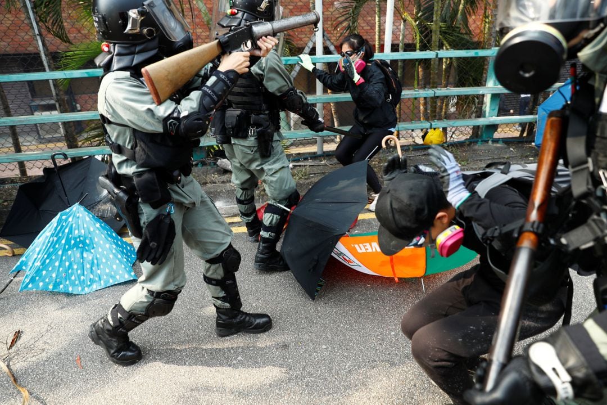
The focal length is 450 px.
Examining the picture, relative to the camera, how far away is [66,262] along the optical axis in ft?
10.9

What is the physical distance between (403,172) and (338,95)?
354cm

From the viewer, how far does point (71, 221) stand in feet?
11.0

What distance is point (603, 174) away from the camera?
135cm

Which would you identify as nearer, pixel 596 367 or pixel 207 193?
pixel 596 367

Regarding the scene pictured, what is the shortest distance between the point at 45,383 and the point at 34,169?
706 cm

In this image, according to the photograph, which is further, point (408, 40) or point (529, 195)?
point (408, 40)

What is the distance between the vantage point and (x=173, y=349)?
2.81 metres

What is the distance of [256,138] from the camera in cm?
349

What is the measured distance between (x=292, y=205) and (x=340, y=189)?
0.57 m

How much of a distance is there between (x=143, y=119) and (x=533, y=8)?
5.63 ft

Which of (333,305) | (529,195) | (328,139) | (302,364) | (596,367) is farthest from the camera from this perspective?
(328,139)

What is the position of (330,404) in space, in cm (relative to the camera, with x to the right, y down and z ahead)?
(14, 107, 235)

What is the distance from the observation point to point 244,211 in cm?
400

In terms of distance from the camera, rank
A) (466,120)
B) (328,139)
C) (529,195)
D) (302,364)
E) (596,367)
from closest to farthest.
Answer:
(596,367), (529,195), (302,364), (466,120), (328,139)

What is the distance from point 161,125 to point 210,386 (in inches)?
57.6

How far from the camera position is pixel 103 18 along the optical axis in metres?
2.24

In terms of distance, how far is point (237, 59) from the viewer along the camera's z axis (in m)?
2.58

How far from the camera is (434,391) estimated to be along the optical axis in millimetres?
2400

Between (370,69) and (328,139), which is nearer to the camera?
(370,69)

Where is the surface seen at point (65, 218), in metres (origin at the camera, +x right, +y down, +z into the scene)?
(-1.80, 0.12, 3.36)

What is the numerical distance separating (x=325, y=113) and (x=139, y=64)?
7973mm

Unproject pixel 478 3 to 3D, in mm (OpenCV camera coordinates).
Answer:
(2475, -2826, 6312)
